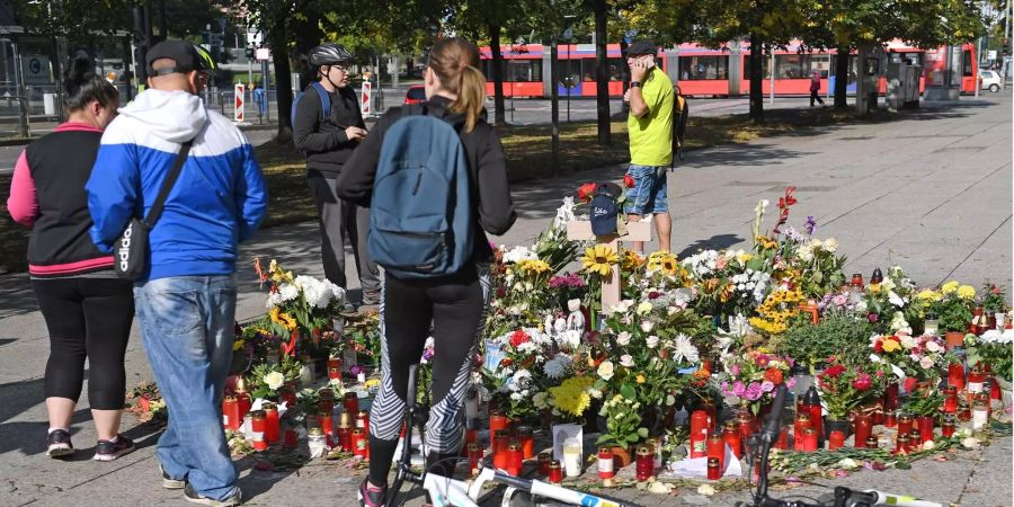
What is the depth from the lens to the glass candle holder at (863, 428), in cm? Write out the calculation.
Edge pixels: (863, 412), (863, 448)
Physical size parallel to the image plane ≈ 15.1 cm
Apparent size = 448 - 412 = 36 px
Focal length ≈ 1150 px
Distance from the camera = focal length · physical size / apparent size = 1150 · 15.1 / 36 = 482.4 cm
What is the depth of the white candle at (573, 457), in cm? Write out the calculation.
Edge pixels: (572, 438), (572, 477)
Physical size parallel to the image plane ≈ 16.0 cm
Apparent size = 477 - 438 = 39 px
Distance from the camera = focal length · physical size / apparent size = 1150 · 16.0 / 39 = 471.8 cm
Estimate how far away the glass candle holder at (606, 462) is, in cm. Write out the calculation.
Edge pixels: (605, 447), (606, 480)
Physical size parallel to the image plane ≈ 12.7 cm
Apparent size = √((606 - 605)² + (480 - 447)²) = 33 px
Distance from the camera = focal length · physical size / apparent size = 1150 · 12.7 / 33 = 442.6 cm
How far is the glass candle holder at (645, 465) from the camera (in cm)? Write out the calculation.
Edge pixels: (644, 444), (644, 481)
Physical size parallel to the image plane ≈ 14.8 cm
Apparent size = 481 - 444 = 37 px
Distance from the camera = focal length · physical size / apparent size = 1150 · 14.8 / 37 = 460.0 cm
